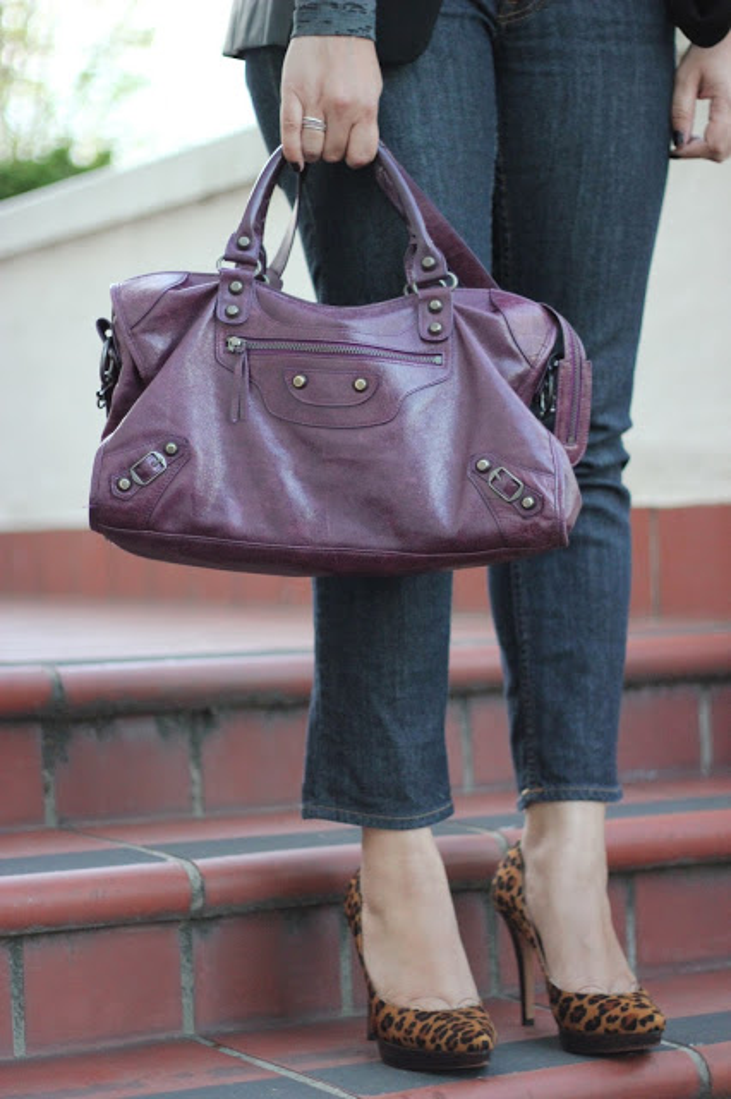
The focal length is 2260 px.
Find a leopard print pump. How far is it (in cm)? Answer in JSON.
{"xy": [572, 1007], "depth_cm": 184.1}
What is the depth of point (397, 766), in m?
1.797
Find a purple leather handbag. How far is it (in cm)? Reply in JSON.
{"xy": [337, 412], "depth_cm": 170.7}
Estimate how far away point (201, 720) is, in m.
2.286
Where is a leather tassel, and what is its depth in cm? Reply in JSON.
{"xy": [239, 387], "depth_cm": 170.6}
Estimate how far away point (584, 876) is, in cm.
186.8
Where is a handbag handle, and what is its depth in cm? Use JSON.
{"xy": [392, 186], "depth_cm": 172.8}
